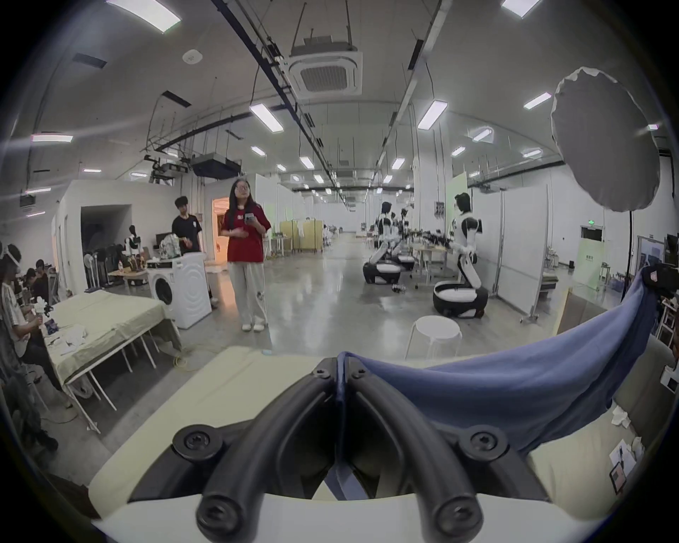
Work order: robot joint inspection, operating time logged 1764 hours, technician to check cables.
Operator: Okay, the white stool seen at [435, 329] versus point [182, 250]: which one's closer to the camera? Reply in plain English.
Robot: The white stool seen at [435, 329], I think.
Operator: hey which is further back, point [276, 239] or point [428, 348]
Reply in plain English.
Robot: Probably point [276, 239].
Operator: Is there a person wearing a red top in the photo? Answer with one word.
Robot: Yes
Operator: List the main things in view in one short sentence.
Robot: In view are a black gripper, a blue cloth, a white stool, a front-loading washing machine, tables, robots, people and ceiling lights.
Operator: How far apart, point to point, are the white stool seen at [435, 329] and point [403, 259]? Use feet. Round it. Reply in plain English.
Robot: 12 feet
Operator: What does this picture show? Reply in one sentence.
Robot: A black gripper holds a blue cloth above a pale-covered surface in a large indoor workspace with people and robots in the background.
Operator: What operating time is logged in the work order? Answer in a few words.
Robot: 1764 hours
